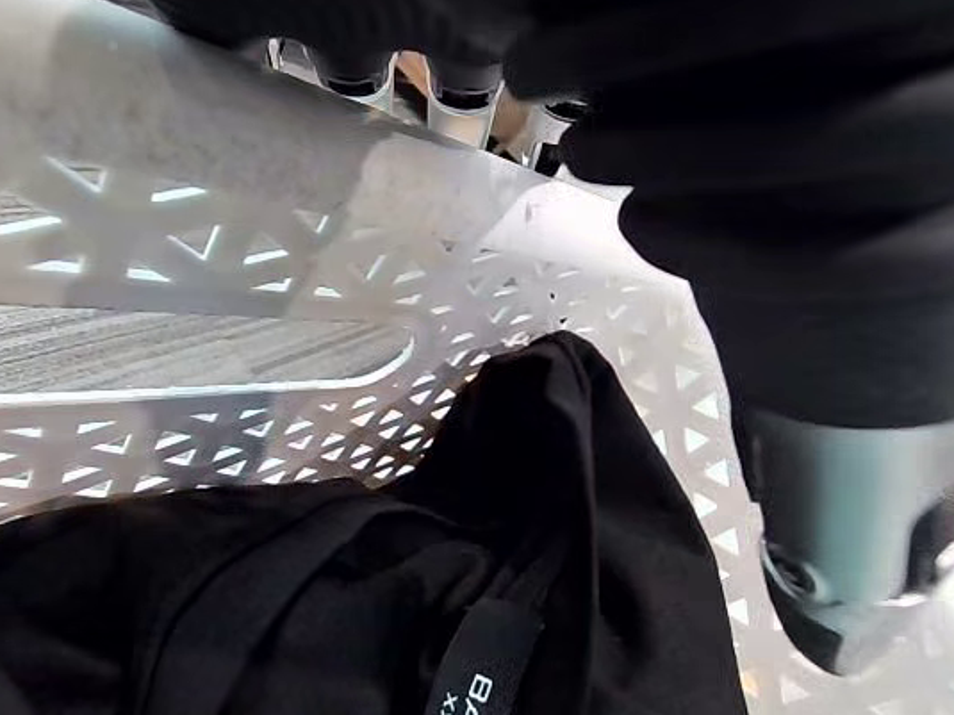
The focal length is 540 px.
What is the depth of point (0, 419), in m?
0.119
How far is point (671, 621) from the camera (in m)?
0.158
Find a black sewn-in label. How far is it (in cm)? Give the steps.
Location: (489, 651)
Edges: (448, 651), (522, 677)
Apparent size = √((522 − 448)² + (677 − 651)²) = 78 px
Physical size ≈ 2.0 cm
Distance = focal length × physical size ÷ apparent size = 540 × 2.0 ÷ 78 = 13.8 cm
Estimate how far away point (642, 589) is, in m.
0.162
